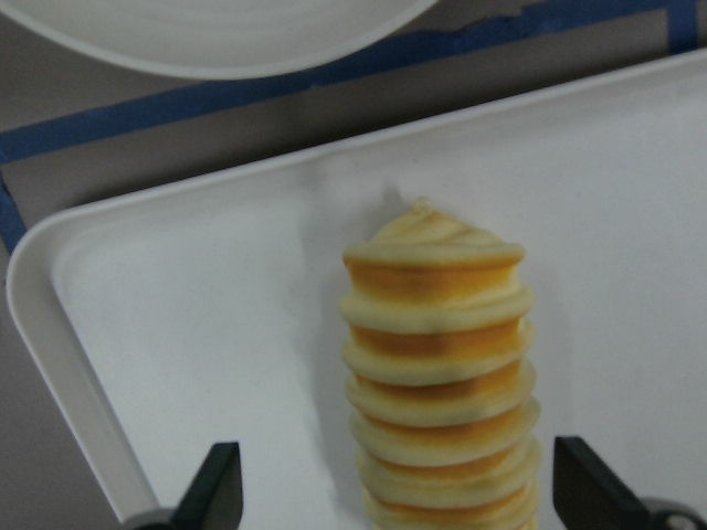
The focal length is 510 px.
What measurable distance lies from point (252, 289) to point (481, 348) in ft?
0.283

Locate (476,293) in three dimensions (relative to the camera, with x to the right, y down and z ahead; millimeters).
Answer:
(35, 10, 154)

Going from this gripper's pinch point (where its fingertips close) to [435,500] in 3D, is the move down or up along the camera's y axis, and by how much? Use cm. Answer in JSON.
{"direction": "down", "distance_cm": 2.2}

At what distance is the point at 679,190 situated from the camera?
7.28 inches

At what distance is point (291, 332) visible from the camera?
198 millimetres

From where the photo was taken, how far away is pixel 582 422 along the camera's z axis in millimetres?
217

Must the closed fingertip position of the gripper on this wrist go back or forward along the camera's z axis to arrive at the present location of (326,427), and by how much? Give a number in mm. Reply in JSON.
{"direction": "forward", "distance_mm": 53}

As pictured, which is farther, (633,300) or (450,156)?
(633,300)

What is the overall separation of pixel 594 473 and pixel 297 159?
0.122 m

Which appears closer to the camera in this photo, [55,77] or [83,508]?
[55,77]

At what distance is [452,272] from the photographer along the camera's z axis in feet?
0.496

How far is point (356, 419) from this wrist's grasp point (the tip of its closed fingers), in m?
0.028

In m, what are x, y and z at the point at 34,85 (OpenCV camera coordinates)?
(-0.107, -0.058, 0.166)

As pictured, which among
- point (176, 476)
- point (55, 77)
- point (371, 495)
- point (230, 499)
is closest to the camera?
point (230, 499)

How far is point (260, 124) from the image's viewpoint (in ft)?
0.568

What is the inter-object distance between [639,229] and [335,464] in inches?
6.07

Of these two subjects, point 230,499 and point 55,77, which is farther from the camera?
point 55,77

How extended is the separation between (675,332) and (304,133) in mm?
166

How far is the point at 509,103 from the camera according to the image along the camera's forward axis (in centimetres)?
16.5

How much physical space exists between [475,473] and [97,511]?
0.553ft

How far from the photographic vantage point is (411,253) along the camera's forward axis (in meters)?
0.152

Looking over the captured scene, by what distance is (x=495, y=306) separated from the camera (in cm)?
15.5

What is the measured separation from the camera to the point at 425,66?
16.9cm

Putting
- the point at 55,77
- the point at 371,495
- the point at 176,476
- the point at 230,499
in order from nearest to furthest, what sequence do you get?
the point at 230,499, the point at 55,77, the point at 371,495, the point at 176,476

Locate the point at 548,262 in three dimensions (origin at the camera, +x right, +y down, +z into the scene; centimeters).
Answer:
(7.1, 0.0, 19.2)

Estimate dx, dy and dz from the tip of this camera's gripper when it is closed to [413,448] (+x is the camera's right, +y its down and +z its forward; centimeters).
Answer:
(0.7, 0.2, 1.0)

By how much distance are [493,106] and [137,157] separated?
12.1 cm
